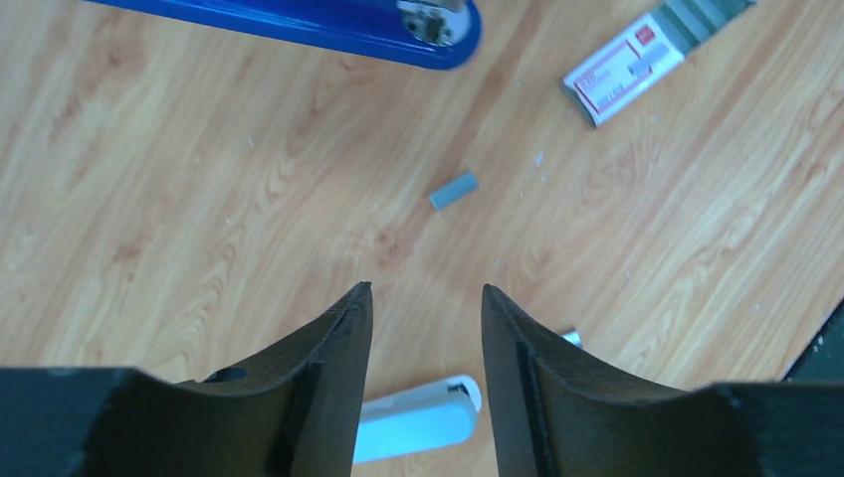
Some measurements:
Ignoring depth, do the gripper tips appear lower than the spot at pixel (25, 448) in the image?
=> no
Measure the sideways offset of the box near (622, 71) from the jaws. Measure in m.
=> right by 0.126 meters
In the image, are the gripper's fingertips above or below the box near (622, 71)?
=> below
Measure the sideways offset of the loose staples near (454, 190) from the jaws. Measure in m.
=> right by 0.018 meters
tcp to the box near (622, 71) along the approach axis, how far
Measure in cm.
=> approximately 18.1 centimeters
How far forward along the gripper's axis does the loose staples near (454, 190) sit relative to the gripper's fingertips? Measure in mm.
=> approximately 143 millimeters
